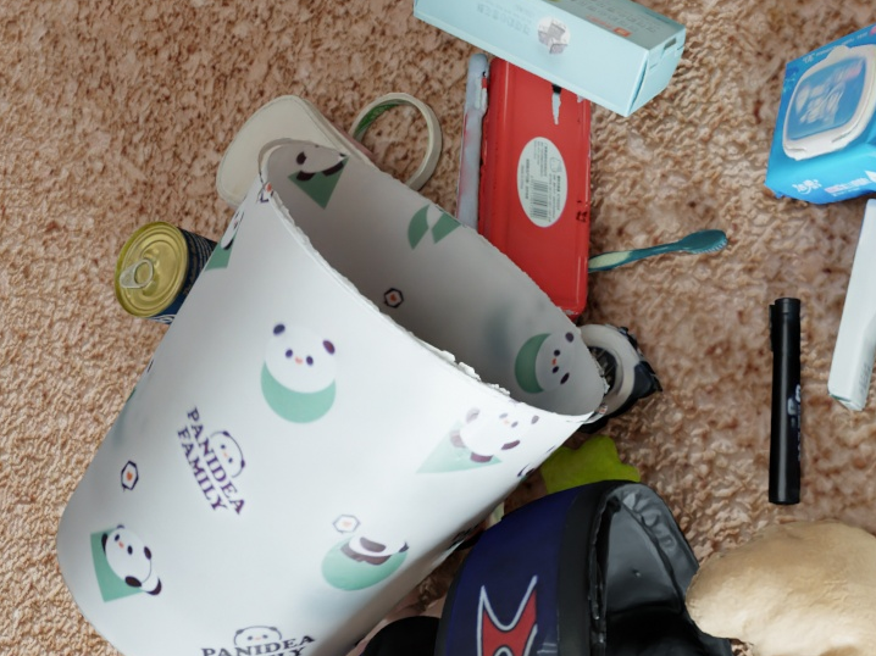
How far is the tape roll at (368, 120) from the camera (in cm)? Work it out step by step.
Edges: (363, 109), (435, 170)
Actual span: about 7.5 cm
Span in pixels = sqrt((435 - 363)^2 + (170 - 109)^2) = 94 px
Focal length: about 1120 px
Depth = focal length * actual span / span in pixels = 1120 * 7.5 / 94 = 89.4 cm
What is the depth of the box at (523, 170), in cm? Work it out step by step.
Edges: (474, 54), (576, 317)
Actual span: about 20.2 cm
Span in pixels = sqrt((576 - 474)^2 + (317 - 54)^2) = 282 px
Depth = focal length * actual span / span in pixels = 1120 * 20.2 / 282 = 80.2 cm
